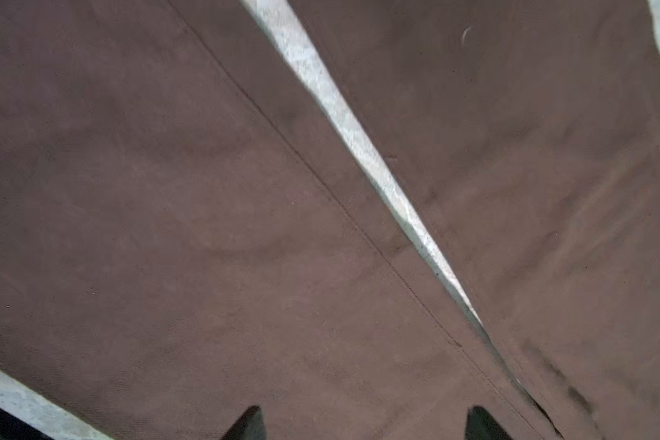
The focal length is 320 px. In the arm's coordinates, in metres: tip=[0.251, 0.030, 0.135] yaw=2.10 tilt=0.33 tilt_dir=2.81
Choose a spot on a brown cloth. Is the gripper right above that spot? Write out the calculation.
Brown cloth: at (169, 255)
Spot straight below the gripper: (313, 270)
Offset right in the picture ≈ -0.084 m
Offset up in the picture ≈ 0.017 m
Picture right, in the arm's axes = (cos(yaw), sin(yaw)) = (cos(2.10), sin(2.10)) = (-0.505, 0.863)
Picture up, in the arm's axes = (-sin(yaw), cos(yaw)) = (-0.863, -0.505)
Move = offset right · picture right + offset up · picture up = -0.084 · (-0.505, 0.863) + 0.017 · (-0.863, -0.505) = (0.028, -0.081) m
New position = tip + move = (0.251, 0.030) + (0.028, -0.081) = (0.279, -0.051) m
Distance to move = √(0.028² + (-0.081)²) = 0.086 m
Lined up (within 0.02 m)? 0.086 ≥ 0.02, so no
